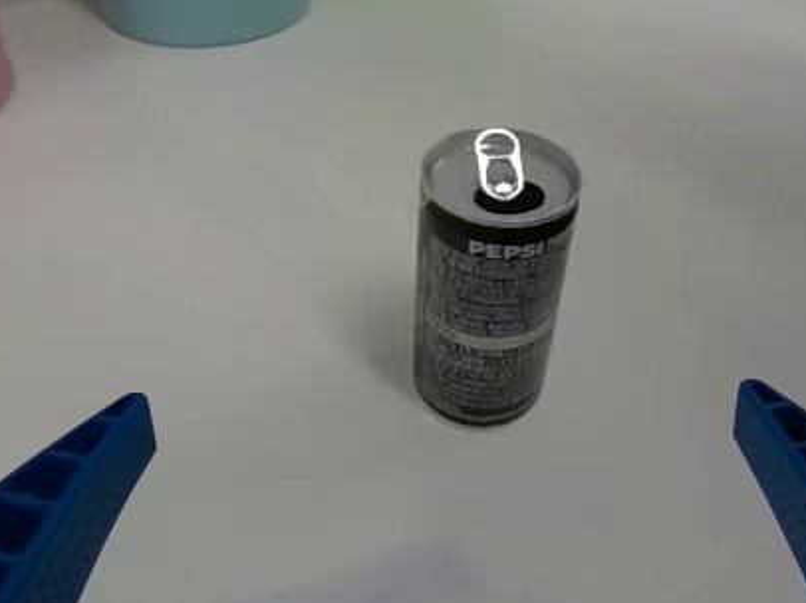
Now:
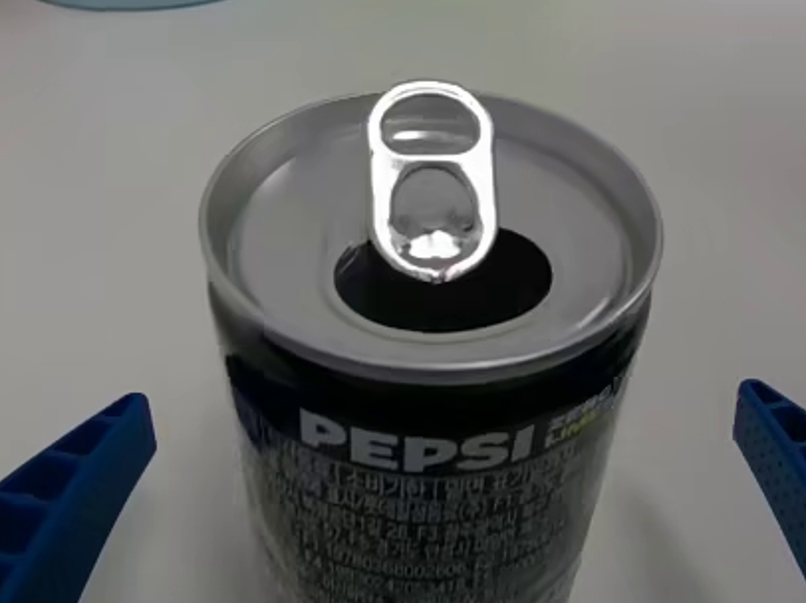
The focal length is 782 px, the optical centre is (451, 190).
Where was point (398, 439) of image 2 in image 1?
[502, 247]
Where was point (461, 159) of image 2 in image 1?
[509, 157]
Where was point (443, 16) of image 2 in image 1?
[433, 42]
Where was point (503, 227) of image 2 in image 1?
[526, 180]
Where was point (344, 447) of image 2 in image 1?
[484, 252]
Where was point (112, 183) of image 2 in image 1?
[248, 172]
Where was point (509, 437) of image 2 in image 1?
[536, 245]
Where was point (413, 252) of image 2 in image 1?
[496, 190]
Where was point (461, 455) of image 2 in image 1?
[522, 252]
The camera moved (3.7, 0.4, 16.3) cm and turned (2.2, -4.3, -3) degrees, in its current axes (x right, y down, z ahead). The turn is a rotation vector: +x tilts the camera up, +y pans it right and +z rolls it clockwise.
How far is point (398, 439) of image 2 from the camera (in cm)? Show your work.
Match in image 1: (502, 247)
Lens distortion: small
Without the rotation = (502, 247) rotated by (-2.2, 4.3, 3) degrees = (558, 282)
Parallax in x = 558 - 398 = 160 px
Pixels from centre = 558 - 451 = 107 px
Depth = (focal length * move right - pixels from centre * move ahead) / parallax = (782 * 3.7 - 107 * 16.3) / 160 = (2893.4 - 1744.1) / 160 = 1149.3 / 160 = 7.2 cm
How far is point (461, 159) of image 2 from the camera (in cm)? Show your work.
Match in image 1: (509, 157)
Lens distortion: small
Without the rotation = (509, 157) rotated by (-2.2, 4.3, 3) degrees = (569, 192)
Parallax in x = 569 - 461 = 108 px
Pixels from centre = 569 - 451 = 118 px
Depth = (focal length * move right - pixels from centre * move ahead) / parallax = (782 * 3.7 - 118 * 16.3) / 108 = (2893.4 - 1923.4) / 108 = 970 / 108 = 9.0 cm
